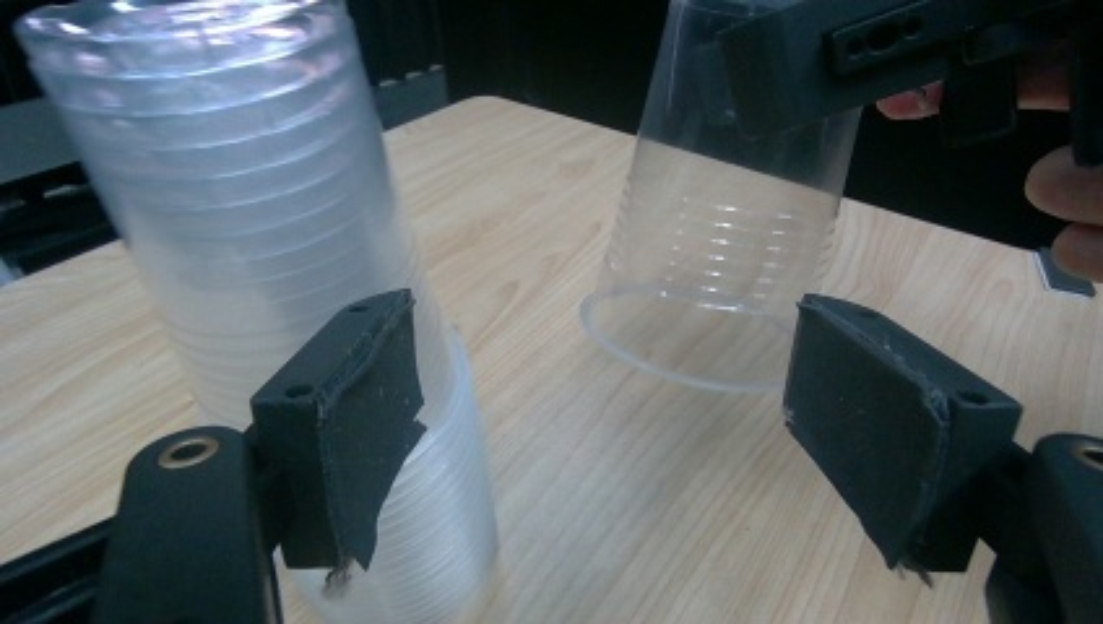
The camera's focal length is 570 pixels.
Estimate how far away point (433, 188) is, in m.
0.43
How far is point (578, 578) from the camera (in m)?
0.20
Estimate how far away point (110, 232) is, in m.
1.51
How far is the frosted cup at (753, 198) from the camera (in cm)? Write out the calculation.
Physical size ≈ 5.1 cm
Opposite edges: (634, 163), (831, 221)
Size in the image = √((831 − 634)² + (221 − 163)²) = 205 px
Distance = focal length × physical size ÷ size in the image = 570 × 5.1 ÷ 205 = 14.2 cm
